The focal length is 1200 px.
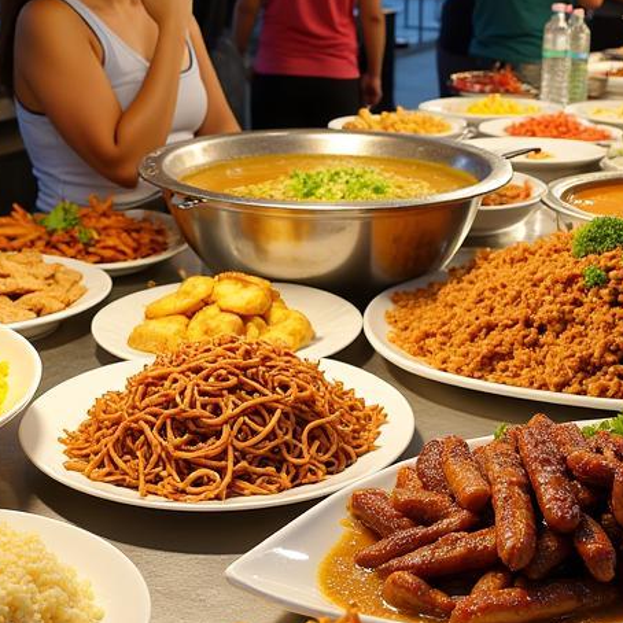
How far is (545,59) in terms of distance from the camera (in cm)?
461

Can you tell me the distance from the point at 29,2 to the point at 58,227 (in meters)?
0.83

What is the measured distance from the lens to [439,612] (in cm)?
129

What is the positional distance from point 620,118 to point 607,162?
68cm

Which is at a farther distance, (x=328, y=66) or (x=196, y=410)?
(x=328, y=66)

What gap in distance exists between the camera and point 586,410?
188 centimetres

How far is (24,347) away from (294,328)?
48 centimetres

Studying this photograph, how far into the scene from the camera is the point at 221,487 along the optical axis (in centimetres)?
156

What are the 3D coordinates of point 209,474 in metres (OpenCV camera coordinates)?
(-0.14, 0.22, 1.58)

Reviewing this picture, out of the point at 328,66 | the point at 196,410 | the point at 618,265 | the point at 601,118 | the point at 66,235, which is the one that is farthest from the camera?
the point at 328,66

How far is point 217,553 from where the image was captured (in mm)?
1522

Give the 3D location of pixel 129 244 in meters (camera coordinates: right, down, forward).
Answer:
(-0.39, -0.14, 2.55)

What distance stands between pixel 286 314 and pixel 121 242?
578 millimetres

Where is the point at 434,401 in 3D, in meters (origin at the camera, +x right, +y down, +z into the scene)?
(0.20, 0.15, 1.99)

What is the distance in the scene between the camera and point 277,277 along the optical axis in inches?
92.8

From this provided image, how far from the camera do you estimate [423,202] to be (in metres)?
2.21

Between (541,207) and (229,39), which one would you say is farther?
(229,39)

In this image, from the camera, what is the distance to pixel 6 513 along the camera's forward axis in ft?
4.74

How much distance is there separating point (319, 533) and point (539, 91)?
384cm

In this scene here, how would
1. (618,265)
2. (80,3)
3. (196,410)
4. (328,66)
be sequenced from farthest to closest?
(328,66), (80,3), (618,265), (196,410)

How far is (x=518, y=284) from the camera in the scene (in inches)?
83.6

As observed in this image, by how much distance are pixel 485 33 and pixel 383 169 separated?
3934mm

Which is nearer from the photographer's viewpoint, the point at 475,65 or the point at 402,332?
the point at 402,332
